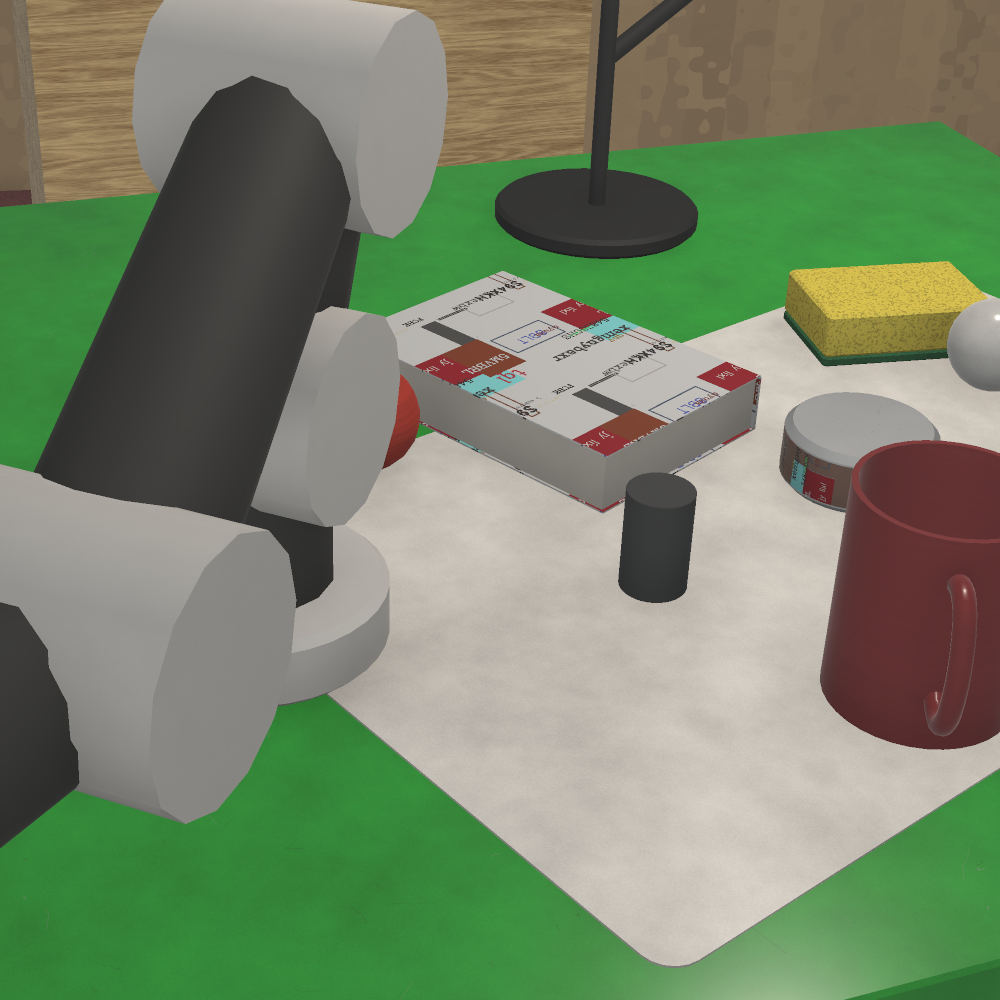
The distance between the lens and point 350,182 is seventy-two centimetres.
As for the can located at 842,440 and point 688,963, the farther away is the can located at 842,440.
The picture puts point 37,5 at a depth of two hundred forty-seven centimetres.
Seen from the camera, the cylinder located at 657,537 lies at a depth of eighty-seven centimetres.
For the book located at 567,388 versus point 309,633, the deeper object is the book located at 567,388.
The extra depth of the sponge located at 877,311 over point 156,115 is thirty-seven centimetres.
